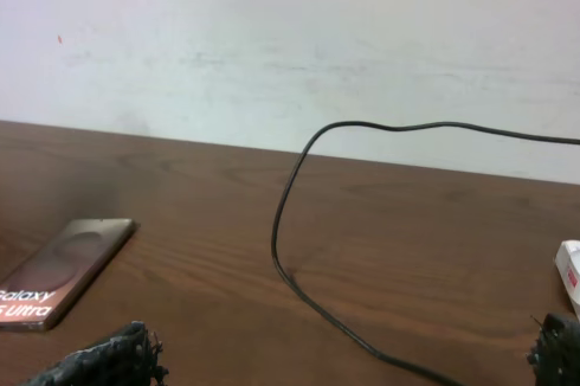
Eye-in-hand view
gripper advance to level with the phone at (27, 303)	19cm
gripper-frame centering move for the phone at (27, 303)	26cm to the left / 14cm down
